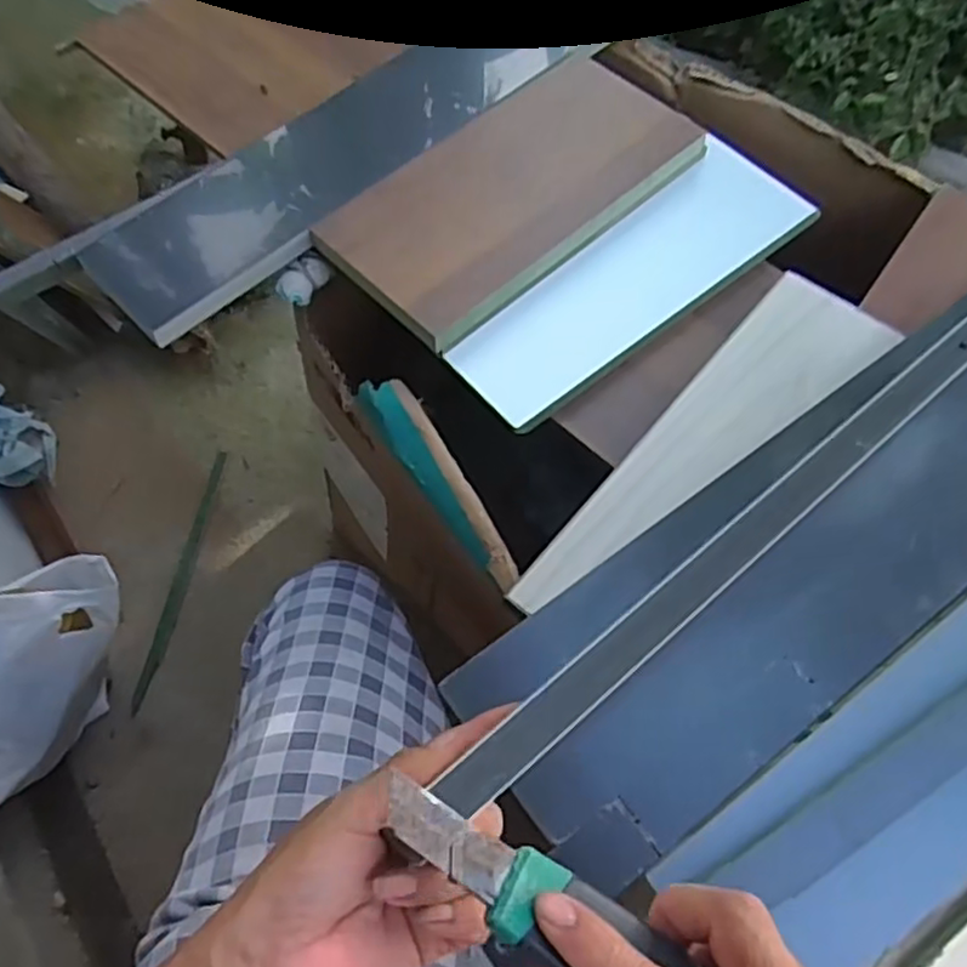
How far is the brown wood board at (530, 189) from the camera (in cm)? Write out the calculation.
Edge pixels: (370, 296), (643, 93)
Physical span ≈ 24.4 cm
Span in pixels = sqrt((643 - 370)^2 + (296 - 93)^2) = 340 px
Focal length ≈ 770 px
Depth = focal length * physical span / span in pixels = 770 * 24.4 / 340 = 55.3 cm
